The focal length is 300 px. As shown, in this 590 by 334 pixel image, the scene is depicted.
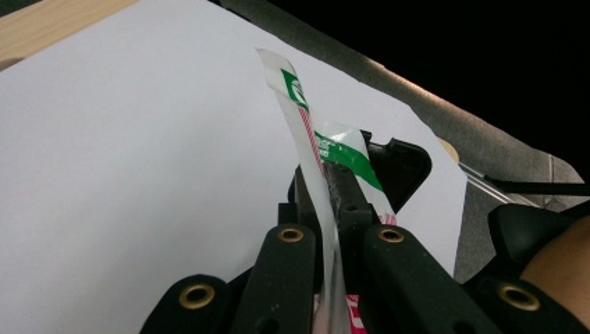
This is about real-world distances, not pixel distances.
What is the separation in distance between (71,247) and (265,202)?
16.6 centimetres

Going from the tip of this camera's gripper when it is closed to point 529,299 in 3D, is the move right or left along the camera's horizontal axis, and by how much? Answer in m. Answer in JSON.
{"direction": "right", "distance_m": 0.034}

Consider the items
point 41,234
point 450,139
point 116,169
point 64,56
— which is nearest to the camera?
point 41,234

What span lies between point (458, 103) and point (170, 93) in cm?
125.5

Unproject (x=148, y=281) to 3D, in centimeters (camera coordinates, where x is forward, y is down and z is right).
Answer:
(24.4, 9.3, -11.9)

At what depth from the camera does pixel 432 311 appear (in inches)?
1.97

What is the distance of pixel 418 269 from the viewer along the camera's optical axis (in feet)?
0.199

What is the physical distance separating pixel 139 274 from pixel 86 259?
1.72 inches

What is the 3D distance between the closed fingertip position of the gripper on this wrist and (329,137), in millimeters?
24

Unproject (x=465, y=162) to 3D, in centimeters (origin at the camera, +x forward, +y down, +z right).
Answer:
(135.9, -2.3, 77.0)

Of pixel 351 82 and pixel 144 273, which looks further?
pixel 351 82

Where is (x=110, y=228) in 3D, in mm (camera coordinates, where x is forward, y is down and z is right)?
(258, 53, -159)

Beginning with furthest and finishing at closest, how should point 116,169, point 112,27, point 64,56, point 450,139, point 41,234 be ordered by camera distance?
point 450,139
point 112,27
point 64,56
point 116,169
point 41,234

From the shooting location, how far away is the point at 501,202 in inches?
50.87

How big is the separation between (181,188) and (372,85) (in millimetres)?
1337

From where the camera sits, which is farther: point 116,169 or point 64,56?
point 64,56

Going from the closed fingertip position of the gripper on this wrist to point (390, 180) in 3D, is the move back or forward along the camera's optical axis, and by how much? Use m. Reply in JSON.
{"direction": "forward", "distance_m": 0.066}

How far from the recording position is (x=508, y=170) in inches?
55.28

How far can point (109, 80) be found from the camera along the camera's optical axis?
0.339 metres

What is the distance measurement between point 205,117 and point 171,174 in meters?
0.080

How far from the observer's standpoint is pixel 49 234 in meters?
0.245

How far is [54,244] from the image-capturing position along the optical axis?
24.3 centimetres

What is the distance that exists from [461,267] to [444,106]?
821 millimetres

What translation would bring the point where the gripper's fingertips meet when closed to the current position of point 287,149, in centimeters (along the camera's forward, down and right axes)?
(23.3, -2.8, -1.8)

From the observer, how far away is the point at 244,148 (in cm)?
33.3

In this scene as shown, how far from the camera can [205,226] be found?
0.915ft

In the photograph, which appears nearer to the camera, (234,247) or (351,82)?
(234,247)
